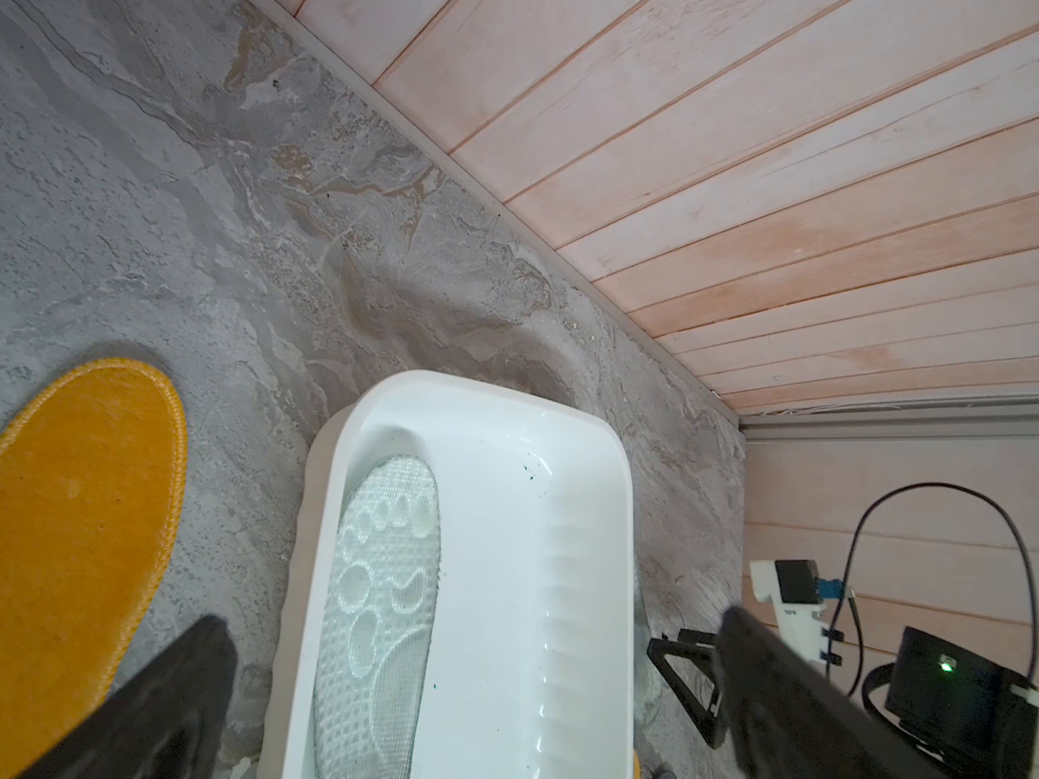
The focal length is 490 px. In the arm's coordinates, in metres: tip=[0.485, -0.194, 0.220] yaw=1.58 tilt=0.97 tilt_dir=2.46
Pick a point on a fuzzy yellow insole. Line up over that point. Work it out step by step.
Fuzzy yellow insole: at (52, 544)
Spot straight below the gripper: (199, 538)
Offset right in the picture ~ -0.056 m
Offset up in the picture ~ 0.003 m
Picture right, in the arm's axes = (cos(yaw), sin(yaw)) = (cos(1.58), sin(1.58)) = (-0.009, 1.000)
Picture up, in the arm's axes = (-sin(yaw), cos(yaw)) = (-1.000, -0.009)
Move = offset right * picture right + offset up * picture up = -0.056 * (-0.009, 1.000) + 0.003 * (-1.000, -0.009) = (-0.002, -0.056) m
Target = tip + move = (0.485, -0.194) + (-0.002, -0.056) = (0.483, -0.250) m
Distance to move = sqrt((-0.002)**2 + (-0.056)**2) = 0.056 m
Lined up to begin with (within 0.02 m)? 0.056 >= 0.02, so no
